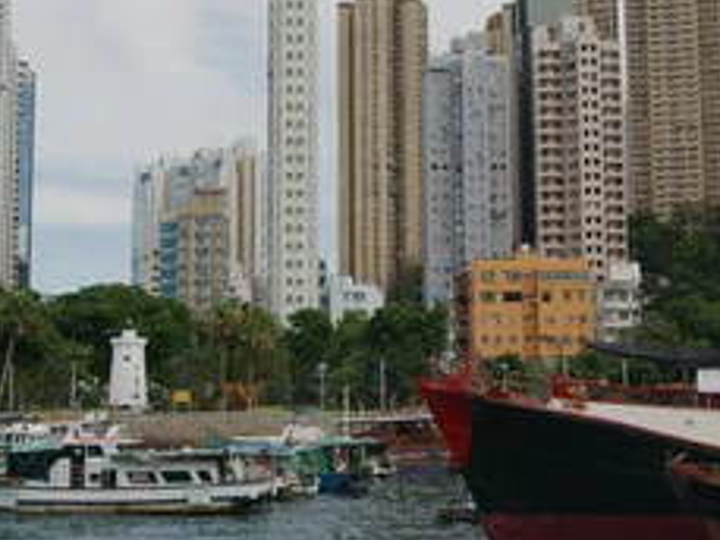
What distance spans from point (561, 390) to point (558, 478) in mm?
2253

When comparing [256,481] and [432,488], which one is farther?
[432,488]

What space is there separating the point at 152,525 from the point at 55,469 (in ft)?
18.1

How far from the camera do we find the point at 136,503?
146 ft

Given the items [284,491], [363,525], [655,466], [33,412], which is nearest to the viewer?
[655,466]

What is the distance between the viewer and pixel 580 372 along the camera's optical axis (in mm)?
79320

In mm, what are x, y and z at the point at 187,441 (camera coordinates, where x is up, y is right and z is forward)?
(-9552, -9651, 74995)

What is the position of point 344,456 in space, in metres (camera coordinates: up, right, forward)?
(-9.00, -0.75, 64.72)

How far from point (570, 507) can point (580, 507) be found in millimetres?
228

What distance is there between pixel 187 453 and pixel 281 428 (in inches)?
1243

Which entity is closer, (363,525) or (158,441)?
(363,525)

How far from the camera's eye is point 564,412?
101 feet

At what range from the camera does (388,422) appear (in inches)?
3083

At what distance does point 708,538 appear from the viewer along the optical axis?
29.4 meters

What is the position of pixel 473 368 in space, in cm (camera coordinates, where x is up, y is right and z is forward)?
(-247, 283, 3347)

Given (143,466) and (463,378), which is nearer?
(463,378)

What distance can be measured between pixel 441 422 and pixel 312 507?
16383 mm

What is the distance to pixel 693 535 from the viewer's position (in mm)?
30303

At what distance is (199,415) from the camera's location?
78.8 metres

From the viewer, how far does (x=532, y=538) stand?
1274 inches

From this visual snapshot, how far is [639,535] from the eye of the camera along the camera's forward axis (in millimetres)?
31201

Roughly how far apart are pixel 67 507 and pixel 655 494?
2178 cm

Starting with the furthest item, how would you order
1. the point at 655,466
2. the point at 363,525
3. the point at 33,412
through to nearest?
the point at 33,412, the point at 363,525, the point at 655,466
